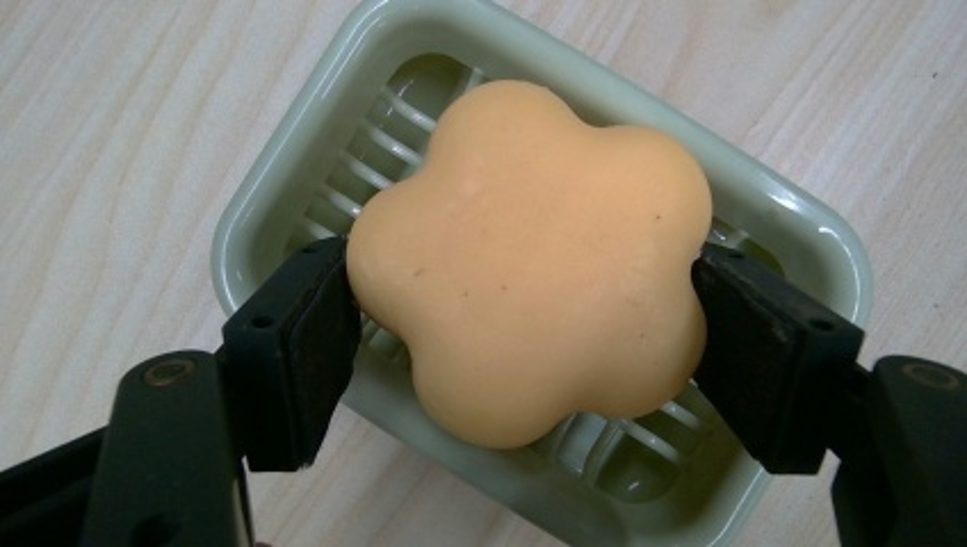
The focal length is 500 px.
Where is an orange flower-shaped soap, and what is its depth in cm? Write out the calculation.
Location: (525, 249)
Edge pixels: (517, 445), (537, 87)
Apparent span = sqrt((537 - 517)^2 + (445 - 87)^2) = 359 px
Actual span: about 6.0 cm
Distance from the camera = focal length * actual span / apparent span = 500 * 6.0 / 359 = 8.4 cm
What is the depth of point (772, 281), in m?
0.08
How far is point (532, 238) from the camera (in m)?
0.08
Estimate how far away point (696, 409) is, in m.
0.11
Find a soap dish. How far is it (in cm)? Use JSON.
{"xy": [653, 479], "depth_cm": 11.5}
